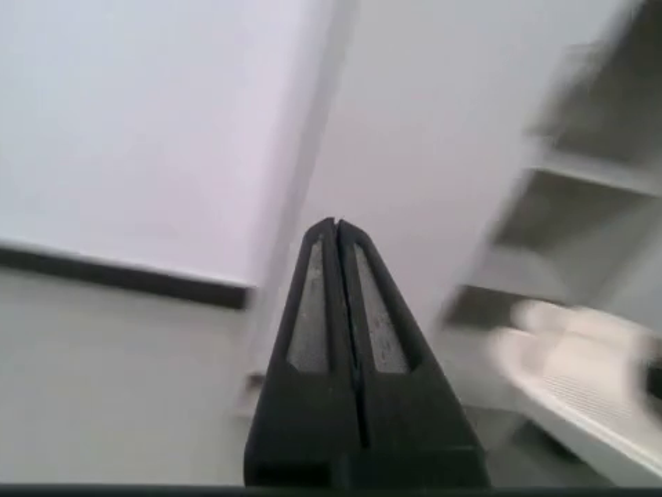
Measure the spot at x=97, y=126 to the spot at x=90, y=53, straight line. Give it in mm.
106 mm.
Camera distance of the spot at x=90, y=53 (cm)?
61.2 cm.
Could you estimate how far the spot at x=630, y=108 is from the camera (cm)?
64.3 cm.
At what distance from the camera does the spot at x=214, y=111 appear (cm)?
67.0 cm.
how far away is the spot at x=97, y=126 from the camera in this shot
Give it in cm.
66.9 cm.
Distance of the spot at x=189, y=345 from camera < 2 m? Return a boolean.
True
